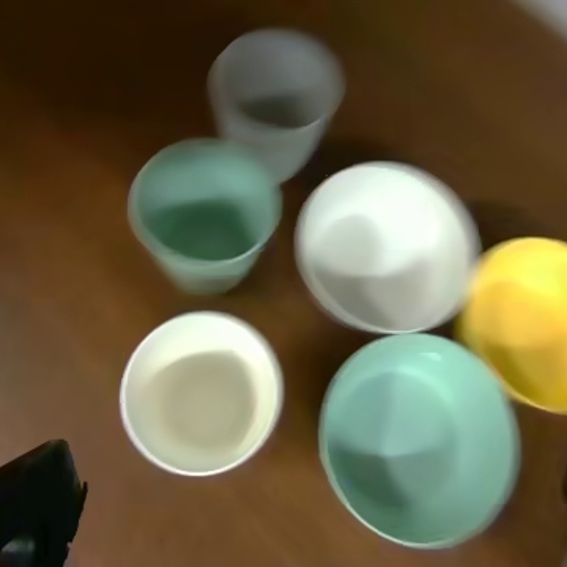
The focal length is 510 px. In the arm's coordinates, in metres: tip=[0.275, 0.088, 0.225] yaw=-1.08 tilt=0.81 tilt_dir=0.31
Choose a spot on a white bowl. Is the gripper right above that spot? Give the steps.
White bowl: at (386, 244)
Going straight down, the gripper lands at: (255, 462)
Error right in the image ~ 0.090 m
Error up in the image ~ 0.155 m
Image right, in the arm's axes = (cos(yaw), sin(yaw)) = (cos(-1.08), sin(-1.08)) = (0.471, -0.882)
Image up, in the arm's axes = (-sin(yaw), cos(yaw)) = (0.882, 0.471)
Move = error right * image right + error up * image up = 0.090 * (0.471, -0.882) + 0.155 * (0.882, 0.471) = (0.179, -0.006) m
Target = tip + move = (0.275, 0.088) + (0.179, -0.006) = (0.454, 0.082) m
Distance to move = sqrt(0.179**2 + (-0.006)**2) = 0.179 m
Lined up (within 0.02 m)? 0.179 >= 0.02, so no
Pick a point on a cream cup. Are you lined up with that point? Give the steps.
Cream cup: at (202, 391)
Going straight down, the gripper lands at: (255, 462)
Error right in the image ~ -0.035 m
Error up in the image ~ 0.043 m
Image right, in the arm's axes = (cos(yaw), sin(yaw)) = (cos(-1.08), sin(-1.08)) = (0.471, -0.882)
Image up, in the arm's axes = (-sin(yaw), cos(yaw)) = (0.882, 0.471)
Move = error right * image right + error up * image up = -0.035 * (0.471, -0.882) + 0.043 * (0.882, 0.471) = (0.021, 0.051) m
Target = tip + move = (0.275, 0.088) + (0.021, 0.051) = (0.296, 0.139) m
Distance to move = sqrt(0.021**2 + 0.051**2) = 0.055 m
Lined up (within 0.02 m)? 0.055 >= 0.02, so no
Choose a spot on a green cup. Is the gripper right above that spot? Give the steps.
Green cup: at (205, 213)
Going straight down, the gripper lands at: (255, 462)
Error right in the image ~ -0.043 m
Error up in the image ~ 0.158 m
Image right, in the arm's axes = (cos(yaw), sin(yaw)) = (cos(-1.08), sin(-1.08)) = (0.471, -0.882)
Image up, in the arm's axes = (-sin(yaw), cos(yaw)) = (0.882, 0.471)
Move = error right * image right + error up * image up = -0.043 * (0.471, -0.882) + 0.158 * (0.882, 0.471) = (0.119, 0.112) m
Target = tip + move = (0.275, 0.088) + (0.119, 0.112) = (0.394, 0.200) m
Distance to move = sqrt(0.119**2 + 0.112**2) = 0.163 m
Lined up (within 0.02 m)? 0.163 >= 0.02, so no
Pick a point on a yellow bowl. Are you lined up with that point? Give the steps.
Yellow bowl: at (548, 322)
Going straight down, the gripper lands at: (255, 462)
Error right in the image ~ 0.217 m
Error up in the image ~ 0.103 m
Image right, in the arm's axes = (cos(yaw), sin(yaw)) = (cos(-1.08), sin(-1.08)) = (0.471, -0.882)
Image up, in the arm's axes = (-sin(yaw), cos(yaw)) = (0.882, 0.471)
Move = error right * image right + error up * image up = 0.217 * (0.471, -0.882) + 0.103 * (0.882, 0.471) = (0.193, -0.143) m
Target = tip + move = (0.275, 0.088) + (0.193, -0.143) = (0.468, -0.055) m
Distance to move = sqrt(0.193**2 + (-0.143)**2) = 0.240 m
Lined up (within 0.02 m)? 0.240 >= 0.02, so no
